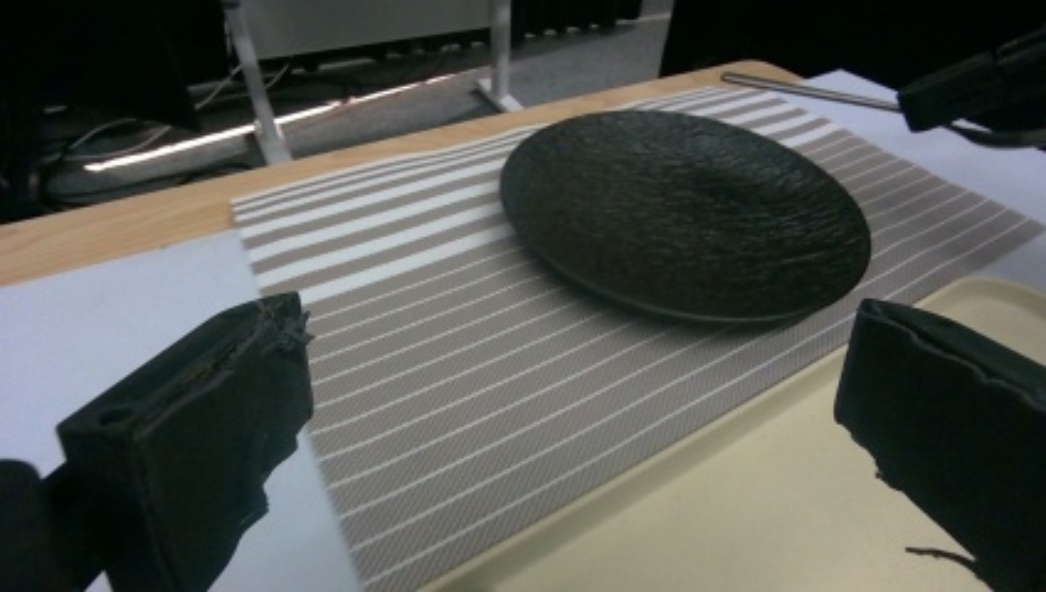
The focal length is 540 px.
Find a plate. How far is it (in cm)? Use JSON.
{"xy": [684, 208], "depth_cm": 32.7}
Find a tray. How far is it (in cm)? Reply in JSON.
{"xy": [691, 519], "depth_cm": 19.3}
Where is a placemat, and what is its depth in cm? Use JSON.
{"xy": [432, 358], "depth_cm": 24.5}
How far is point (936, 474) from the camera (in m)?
0.07
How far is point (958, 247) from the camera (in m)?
0.32
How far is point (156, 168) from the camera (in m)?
1.49
